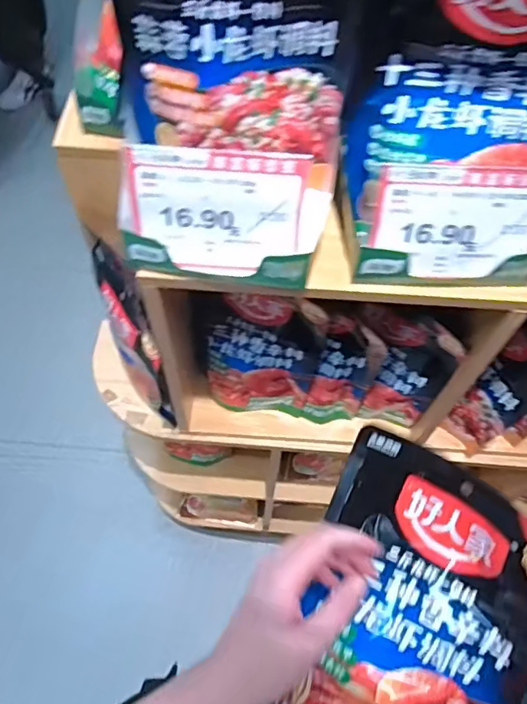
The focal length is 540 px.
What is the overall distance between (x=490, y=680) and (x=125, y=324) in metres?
0.500

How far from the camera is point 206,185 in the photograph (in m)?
0.435

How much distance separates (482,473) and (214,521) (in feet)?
2.177

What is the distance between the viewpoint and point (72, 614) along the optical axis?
1597 millimetres

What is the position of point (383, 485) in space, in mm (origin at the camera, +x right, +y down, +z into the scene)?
(98, 109, 442)

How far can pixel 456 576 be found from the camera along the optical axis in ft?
1.351

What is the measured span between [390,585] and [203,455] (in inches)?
27.38

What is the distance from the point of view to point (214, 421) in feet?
2.712

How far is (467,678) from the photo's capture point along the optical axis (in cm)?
40.1

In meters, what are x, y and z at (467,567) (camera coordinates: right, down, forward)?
(0.155, 0.163, 0.410)

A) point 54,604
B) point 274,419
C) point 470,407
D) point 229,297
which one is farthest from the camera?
point 54,604

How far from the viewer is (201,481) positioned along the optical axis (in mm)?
1132

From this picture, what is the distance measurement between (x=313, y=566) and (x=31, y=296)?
2103mm

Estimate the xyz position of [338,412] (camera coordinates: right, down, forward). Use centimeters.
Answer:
(11.1, 9.0, 79.7)

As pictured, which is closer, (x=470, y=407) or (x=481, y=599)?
(x=481, y=599)

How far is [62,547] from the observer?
1.644 meters

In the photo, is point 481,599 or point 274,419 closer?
point 481,599

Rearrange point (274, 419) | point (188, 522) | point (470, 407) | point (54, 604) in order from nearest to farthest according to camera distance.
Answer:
point (470, 407)
point (274, 419)
point (188, 522)
point (54, 604)

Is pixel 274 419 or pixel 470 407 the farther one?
pixel 274 419

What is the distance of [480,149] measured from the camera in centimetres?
41.7

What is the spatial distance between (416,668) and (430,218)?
349 mm

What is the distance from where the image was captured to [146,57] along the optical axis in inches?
16.85

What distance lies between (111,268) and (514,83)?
0.456 metres
